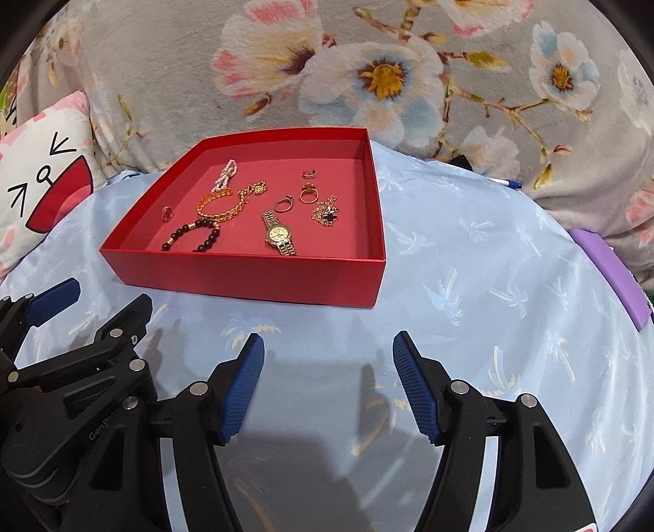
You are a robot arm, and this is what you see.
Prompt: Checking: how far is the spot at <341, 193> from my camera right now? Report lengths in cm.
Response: 27.2

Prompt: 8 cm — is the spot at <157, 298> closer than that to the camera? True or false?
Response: False.

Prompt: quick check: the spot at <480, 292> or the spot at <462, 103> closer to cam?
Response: spot at <480, 292>

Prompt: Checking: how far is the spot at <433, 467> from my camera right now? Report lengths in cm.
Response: 10.0

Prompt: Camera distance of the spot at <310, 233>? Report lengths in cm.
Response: 23.1

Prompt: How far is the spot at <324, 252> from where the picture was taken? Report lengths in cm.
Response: 21.5

